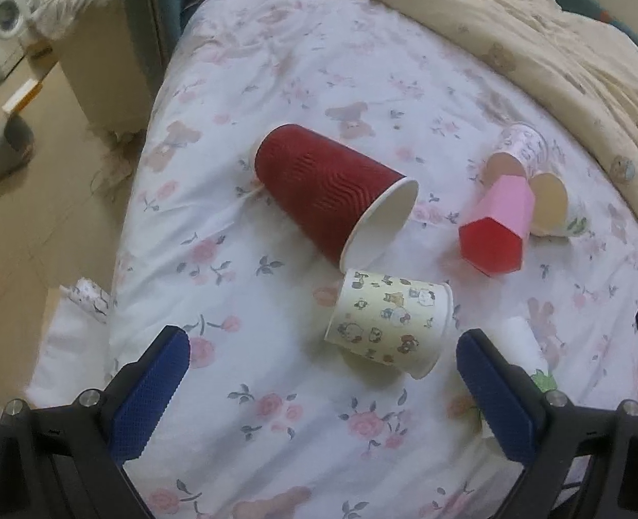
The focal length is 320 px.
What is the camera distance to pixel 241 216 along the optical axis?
26.5 centimetres

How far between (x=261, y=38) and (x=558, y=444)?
52.1cm

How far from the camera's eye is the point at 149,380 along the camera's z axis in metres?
0.08

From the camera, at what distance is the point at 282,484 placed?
0.17 m

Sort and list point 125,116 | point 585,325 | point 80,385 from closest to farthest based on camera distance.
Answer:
point 585,325
point 80,385
point 125,116

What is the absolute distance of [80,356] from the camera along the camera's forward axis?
1.595 feet

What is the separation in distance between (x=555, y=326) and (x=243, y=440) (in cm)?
30.3

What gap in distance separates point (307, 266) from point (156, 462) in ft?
0.62

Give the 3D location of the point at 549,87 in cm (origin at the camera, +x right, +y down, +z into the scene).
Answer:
(38.7, -27.9, 36.6)

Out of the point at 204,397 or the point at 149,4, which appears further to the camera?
the point at 149,4

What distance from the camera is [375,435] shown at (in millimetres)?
201

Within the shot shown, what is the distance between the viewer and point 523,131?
11.55 inches

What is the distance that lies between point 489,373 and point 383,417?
148 millimetres

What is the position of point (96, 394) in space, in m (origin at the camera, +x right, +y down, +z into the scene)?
(-0.062, 0.039, 0.067)

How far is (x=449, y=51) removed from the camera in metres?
0.45

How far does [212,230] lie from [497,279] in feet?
0.87

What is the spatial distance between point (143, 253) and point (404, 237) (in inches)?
8.86

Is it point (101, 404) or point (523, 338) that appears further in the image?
point (523, 338)

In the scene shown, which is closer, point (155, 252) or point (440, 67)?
point (155, 252)

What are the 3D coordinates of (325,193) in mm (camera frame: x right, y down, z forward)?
(5, -45, 214)

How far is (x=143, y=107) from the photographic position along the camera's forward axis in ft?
2.31

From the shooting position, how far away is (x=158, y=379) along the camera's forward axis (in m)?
0.09

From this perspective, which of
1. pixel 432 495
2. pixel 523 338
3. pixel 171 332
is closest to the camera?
pixel 171 332
